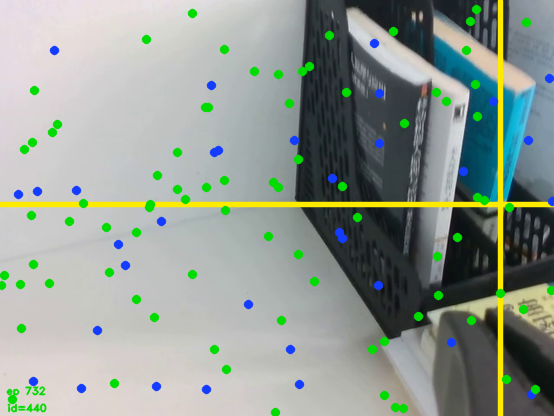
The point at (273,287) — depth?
56.0 cm.

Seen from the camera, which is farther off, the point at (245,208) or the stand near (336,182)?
The point at (245,208).

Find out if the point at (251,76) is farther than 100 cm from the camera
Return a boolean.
False

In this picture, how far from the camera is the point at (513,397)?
7.6 cm.

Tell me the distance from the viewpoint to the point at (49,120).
51.5 cm.

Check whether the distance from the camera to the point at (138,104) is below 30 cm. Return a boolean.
False

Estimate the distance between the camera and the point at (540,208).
53.3 cm.

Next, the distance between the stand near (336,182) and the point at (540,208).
20.7 cm.

